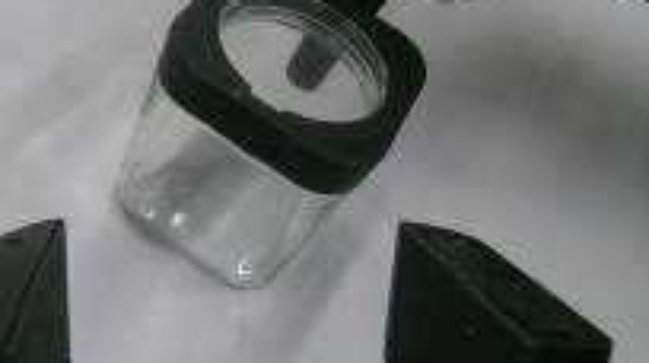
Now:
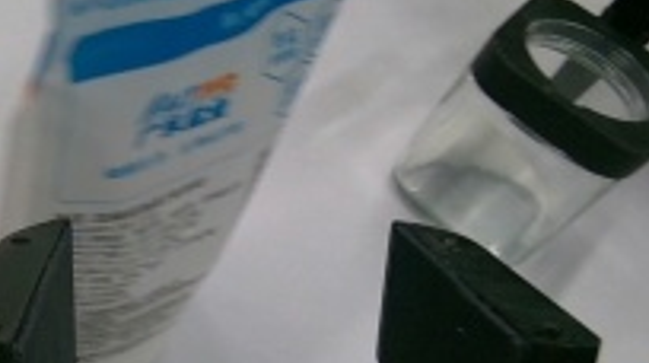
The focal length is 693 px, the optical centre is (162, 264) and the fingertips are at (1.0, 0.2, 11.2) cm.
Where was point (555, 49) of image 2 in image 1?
[279, 22]
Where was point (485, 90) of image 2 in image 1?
[177, 101]
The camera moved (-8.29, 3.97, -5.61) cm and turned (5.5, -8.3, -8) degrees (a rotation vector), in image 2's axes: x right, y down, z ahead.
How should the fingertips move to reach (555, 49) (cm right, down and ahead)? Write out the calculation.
Same point in image 1: (279, 22)
Lens distortion: small
With the camera's turn undone = (279, 22) rotated by (-5.5, 8.3, 8) degrees = (409, 112)
Disparity in x = 409 - 555 = -146 px
Pixels from centre = 409 - 162 = 247 px
Depth = (focal length × move right - pixels from centre × move ahead) / disparity = (693 × (-8.29) - 247 × (-5.61)) / (-146) = (-5744.97 - (-1385.67)) / (-146) = -4359.3 / (-146) = 29.9 cm
Right of the camera = (x - centre x) × depth / focal length = (555 - 162) × 29.9 / 693 = 17.0 cm
Down from the camera = (y - centre y) × depth / focal length = (49 - 264) × 29.9 / 693 = -9.3 cm
From the fingertips = (right, down, depth) - fingertips = (17.0, -9.3, 29.9) - (1.0, 0.2, 11.2) = (16.0, -9.5, 18.7) cm
Is that point where the fingertips would close? no
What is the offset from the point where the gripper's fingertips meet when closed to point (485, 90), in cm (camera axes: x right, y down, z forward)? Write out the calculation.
Same point in image 1: (177, 101)
Lens distortion: small
With the camera's turn undone = (177, 101) rotated by (-5.5, 8.3, 8) degrees = (295, 178)
Disparity in x = 295 - 485 = -190 px
Pixels from centre = 295 - 162 = 133 px
Depth = (focal length × move right - pixels from centre × move ahead) / disparity = (693 × (-8.29) - 133 × (-5.61)) / (-190) = (-5744.97 - (-746.13)) / (-190) = -4998.84 / (-190) = 26.3 cm
Right of the camera = (x - centre x) × depth / focal length = (485 - 162) × 26.3 / 693 = 12.3 cm
Down from the camera = (y - centre y) × depth / focal length = (90 - 264) × 26.3 / 693 = -6.6 cm
From the fingertips = (right, down, depth) - fingertips = (12.3, -6.6, 26.3) - (1.0, 0.2, 11.2) = (11.3, -6.8, 15.1) cm
Is that point where the fingertips would close? no
